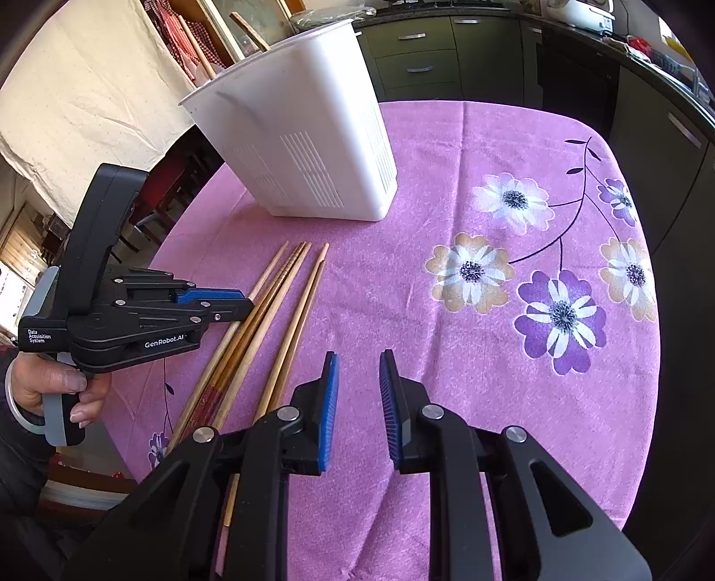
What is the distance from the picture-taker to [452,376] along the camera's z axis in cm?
15.0

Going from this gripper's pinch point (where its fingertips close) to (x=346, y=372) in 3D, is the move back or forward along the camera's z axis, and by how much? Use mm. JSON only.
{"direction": "forward", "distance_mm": 45}

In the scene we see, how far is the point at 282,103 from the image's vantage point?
0.442 ft

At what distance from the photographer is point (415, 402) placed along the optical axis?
3.59 inches

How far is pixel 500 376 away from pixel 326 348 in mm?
115

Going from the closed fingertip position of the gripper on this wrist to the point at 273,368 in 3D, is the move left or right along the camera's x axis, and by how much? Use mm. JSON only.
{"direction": "left", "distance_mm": 60}

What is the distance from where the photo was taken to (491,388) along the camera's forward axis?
0.459ft

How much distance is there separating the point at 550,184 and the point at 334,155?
0.193 meters

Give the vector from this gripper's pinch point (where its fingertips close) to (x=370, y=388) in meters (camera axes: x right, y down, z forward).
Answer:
(0.008, 0.021, 0.034)

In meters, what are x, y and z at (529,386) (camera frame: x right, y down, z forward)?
(0.102, 0.054, 0.132)

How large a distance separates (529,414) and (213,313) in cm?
21.7

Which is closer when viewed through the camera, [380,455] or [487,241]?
[380,455]

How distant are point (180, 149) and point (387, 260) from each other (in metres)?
1.959

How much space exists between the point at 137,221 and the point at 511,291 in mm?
2072

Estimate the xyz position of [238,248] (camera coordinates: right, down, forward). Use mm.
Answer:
(-124, -50, 272)

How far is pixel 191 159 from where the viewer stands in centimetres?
153.6

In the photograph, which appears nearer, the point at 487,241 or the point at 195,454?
the point at 195,454

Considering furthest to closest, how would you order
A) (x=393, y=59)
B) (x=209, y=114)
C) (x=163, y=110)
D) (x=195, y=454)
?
1. (x=393, y=59)
2. (x=163, y=110)
3. (x=209, y=114)
4. (x=195, y=454)

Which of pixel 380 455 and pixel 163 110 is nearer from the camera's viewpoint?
pixel 380 455

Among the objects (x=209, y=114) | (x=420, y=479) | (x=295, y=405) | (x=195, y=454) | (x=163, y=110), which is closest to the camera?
(x=195, y=454)

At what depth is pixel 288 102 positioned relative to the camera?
0.133 meters

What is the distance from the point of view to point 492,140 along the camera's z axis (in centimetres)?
23.9

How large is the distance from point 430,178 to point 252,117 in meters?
0.164

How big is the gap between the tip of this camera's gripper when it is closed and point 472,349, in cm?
7.4

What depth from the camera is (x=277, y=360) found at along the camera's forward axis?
188 mm

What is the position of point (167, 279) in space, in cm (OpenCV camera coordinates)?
(-15.6, -1.3, 19.1)

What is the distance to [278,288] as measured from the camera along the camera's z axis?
22.5 cm
